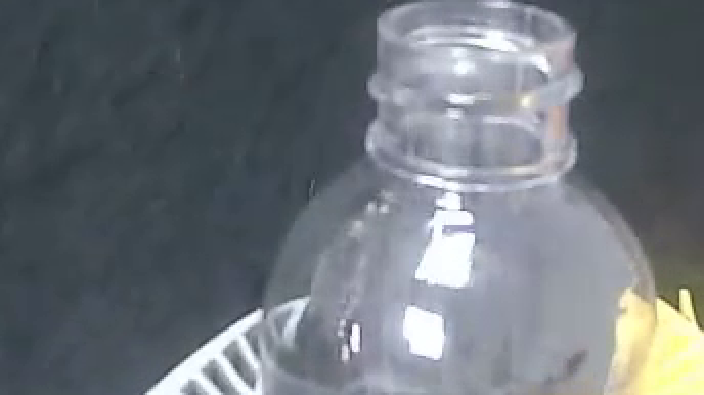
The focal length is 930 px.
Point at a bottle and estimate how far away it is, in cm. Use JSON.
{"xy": [455, 336], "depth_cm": 9.2}
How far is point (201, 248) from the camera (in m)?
0.230
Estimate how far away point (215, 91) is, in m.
0.252
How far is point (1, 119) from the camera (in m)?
0.239
